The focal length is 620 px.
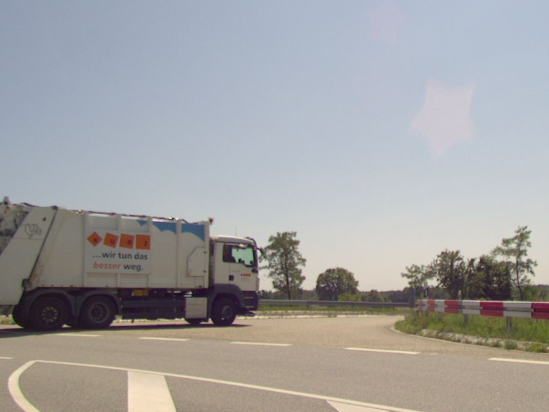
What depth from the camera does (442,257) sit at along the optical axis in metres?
57.5

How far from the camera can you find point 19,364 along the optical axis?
11208 millimetres

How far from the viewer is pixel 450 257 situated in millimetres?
56354

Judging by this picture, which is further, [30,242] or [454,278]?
[454,278]

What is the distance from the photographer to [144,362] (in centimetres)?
1086

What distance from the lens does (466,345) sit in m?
12.3

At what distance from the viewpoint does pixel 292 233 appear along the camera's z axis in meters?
53.7

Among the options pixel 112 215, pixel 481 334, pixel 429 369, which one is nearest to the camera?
pixel 429 369

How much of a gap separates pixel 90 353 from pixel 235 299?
9058 mm

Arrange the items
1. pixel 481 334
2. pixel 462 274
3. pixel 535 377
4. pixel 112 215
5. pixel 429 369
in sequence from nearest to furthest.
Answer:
1. pixel 535 377
2. pixel 429 369
3. pixel 481 334
4. pixel 112 215
5. pixel 462 274

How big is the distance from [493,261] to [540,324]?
55905 millimetres

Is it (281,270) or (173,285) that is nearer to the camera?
(173,285)

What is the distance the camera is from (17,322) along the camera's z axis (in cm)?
1756

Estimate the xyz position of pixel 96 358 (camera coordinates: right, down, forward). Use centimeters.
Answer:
(-322, 272, 1158)

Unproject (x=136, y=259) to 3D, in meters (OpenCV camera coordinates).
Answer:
(-4.16, 1.62, 19.49)

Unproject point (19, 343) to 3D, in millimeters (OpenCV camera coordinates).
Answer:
(-5971, 3184, 15199)

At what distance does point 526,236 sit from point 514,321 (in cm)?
5535

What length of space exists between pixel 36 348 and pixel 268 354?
5.81 metres

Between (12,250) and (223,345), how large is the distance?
7721 millimetres

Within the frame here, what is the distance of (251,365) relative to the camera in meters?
9.91

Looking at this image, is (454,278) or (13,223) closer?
(13,223)

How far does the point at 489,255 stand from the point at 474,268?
9292 mm

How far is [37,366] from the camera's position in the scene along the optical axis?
1094 cm
